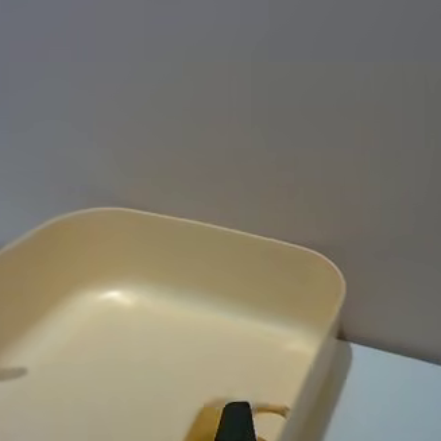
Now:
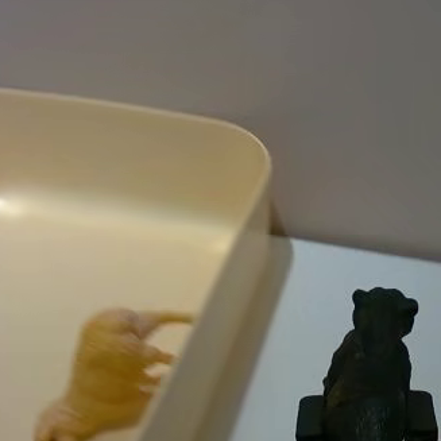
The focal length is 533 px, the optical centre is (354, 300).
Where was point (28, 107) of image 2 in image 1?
[157, 225]
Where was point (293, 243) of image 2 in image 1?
[352, 346]
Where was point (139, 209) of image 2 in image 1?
[230, 308]
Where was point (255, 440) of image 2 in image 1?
out of view
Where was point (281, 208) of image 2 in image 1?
[345, 318]
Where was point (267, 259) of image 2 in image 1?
[333, 359]
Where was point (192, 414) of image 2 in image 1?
out of view
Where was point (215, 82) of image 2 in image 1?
[307, 220]
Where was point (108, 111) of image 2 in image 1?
[220, 233]
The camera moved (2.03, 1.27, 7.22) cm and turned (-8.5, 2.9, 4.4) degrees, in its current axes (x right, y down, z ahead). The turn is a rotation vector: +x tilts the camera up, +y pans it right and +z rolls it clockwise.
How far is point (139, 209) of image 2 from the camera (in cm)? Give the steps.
Match in image 1: (230, 308)
Lens distortion: small
With the camera's turn undone = (230, 308) rotated by (8.5, -2.9, -4.4) degrees = (198, 239)
Parallax in x = 198 - 139 = 59 px
Pixels from centre = 198 - 354 = -156 px
Depth = (focal length * move right - pixels from centre * move ahead) / parallax = (533 * 2.03 - (-156) * 7.22) / 59 = (1081.99 - (-1126.32)) / 59 = 2208.31 / 59 = 37.4 cm
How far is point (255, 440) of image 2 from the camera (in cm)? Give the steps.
Match in image 1: out of view, so can't triangulate
Depth ≈ 27.0 cm
